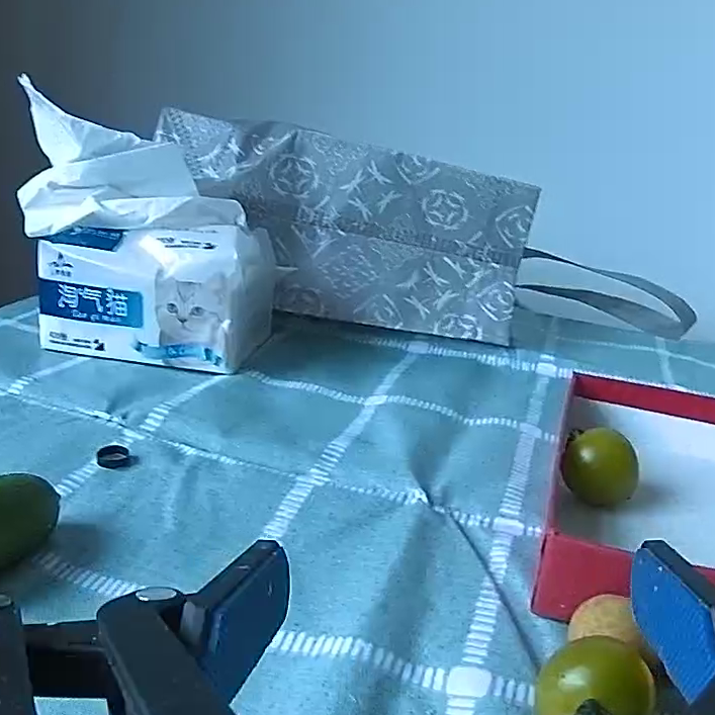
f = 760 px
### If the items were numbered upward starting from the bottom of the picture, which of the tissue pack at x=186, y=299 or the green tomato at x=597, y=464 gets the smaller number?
the green tomato

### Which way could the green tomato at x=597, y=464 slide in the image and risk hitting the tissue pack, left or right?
left

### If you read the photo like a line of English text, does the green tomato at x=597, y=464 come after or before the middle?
after

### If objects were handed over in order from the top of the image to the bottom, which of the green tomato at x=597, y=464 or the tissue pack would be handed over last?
the green tomato

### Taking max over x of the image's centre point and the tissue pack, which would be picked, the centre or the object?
the centre

